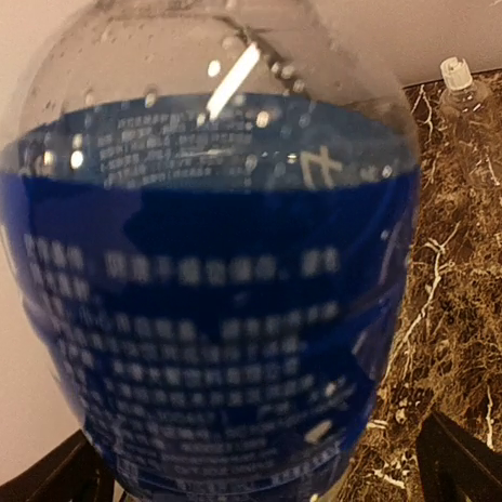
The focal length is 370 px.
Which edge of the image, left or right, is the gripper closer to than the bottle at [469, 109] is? left
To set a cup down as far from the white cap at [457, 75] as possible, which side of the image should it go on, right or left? left
